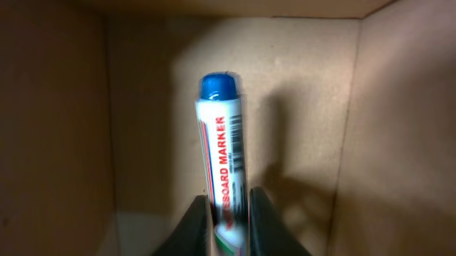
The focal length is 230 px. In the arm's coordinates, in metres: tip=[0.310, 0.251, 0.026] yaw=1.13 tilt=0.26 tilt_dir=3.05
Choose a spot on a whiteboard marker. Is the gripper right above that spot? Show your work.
Whiteboard marker: at (222, 153)
Where the gripper would land: (225, 211)
Gap right in the image ≈ 0.000 m
Gap up in the image ≈ 0.030 m
Image right, in the arm's axes = (cos(yaw), sin(yaw)) = (cos(1.13), sin(1.13)) = (0.427, 0.904)
Image up, in the arm's axes = (-sin(yaw), cos(yaw)) = (-0.904, 0.427)
Move = gap right × image right + gap up × image up = 0.000 × (0.427, 0.904) + 0.030 × (-0.904, 0.427) = (-0.027, 0.013) m
New position = tip + move = (0.310, 0.251) + (-0.027, 0.013) = (0.283, 0.264) m
Length of the move = √((-0.027)² + 0.013²) = 0.030 m
Lined up (within 0.02 m)? 0.030 ≥ 0.02, so no
